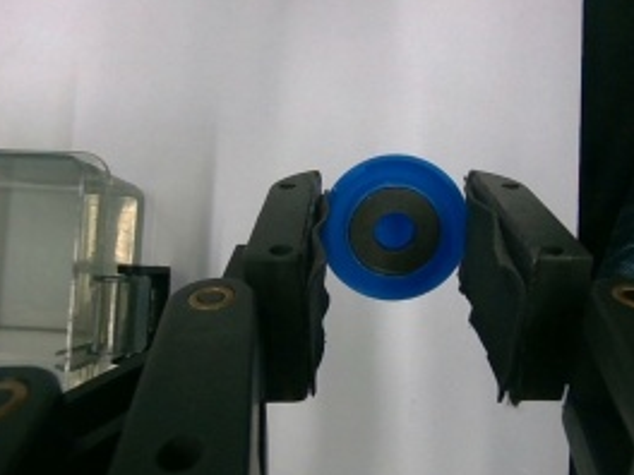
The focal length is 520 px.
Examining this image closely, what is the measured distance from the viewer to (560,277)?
2.75 inches

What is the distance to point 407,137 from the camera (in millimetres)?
164

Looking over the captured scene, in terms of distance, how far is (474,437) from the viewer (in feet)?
0.510

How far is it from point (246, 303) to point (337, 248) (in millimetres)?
26

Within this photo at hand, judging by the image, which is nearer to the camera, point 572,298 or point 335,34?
point 572,298

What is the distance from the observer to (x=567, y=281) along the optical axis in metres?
0.070

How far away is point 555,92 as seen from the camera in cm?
16.1

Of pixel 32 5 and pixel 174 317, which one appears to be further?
pixel 32 5

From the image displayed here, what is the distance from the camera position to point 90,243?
13.1 cm

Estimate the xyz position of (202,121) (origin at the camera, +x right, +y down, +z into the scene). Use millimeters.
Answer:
(-36, -37, 170)

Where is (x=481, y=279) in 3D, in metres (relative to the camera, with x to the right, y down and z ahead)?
(0.029, 0.007, 0.088)

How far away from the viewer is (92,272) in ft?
0.433

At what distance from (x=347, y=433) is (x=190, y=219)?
82 mm

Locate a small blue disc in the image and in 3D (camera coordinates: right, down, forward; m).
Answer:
(395,229), at (0.014, -0.001, 0.092)

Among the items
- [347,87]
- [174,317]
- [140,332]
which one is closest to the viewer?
[174,317]

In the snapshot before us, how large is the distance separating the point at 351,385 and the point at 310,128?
8.2cm

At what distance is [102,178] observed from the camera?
0.135 m
